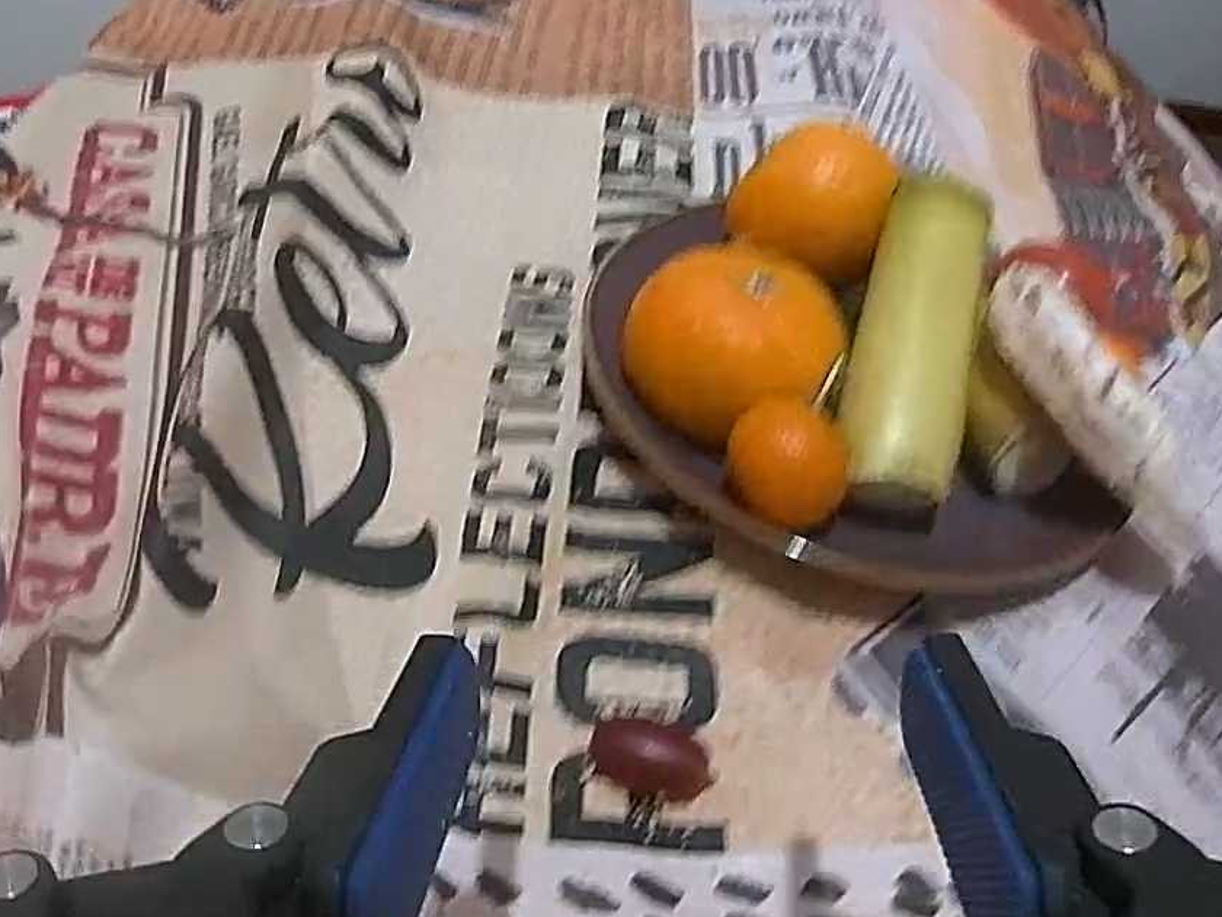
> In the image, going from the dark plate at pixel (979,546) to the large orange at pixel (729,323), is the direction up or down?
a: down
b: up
b
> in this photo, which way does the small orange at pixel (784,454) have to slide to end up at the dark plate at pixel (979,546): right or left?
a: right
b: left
a
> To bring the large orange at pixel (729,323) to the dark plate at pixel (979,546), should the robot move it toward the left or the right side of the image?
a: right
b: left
a
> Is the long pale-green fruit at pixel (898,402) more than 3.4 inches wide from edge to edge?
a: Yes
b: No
b
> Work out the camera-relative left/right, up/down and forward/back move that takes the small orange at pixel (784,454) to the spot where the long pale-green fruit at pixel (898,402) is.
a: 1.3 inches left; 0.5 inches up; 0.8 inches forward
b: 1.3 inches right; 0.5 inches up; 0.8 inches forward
b
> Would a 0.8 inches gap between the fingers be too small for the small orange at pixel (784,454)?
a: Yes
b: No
a
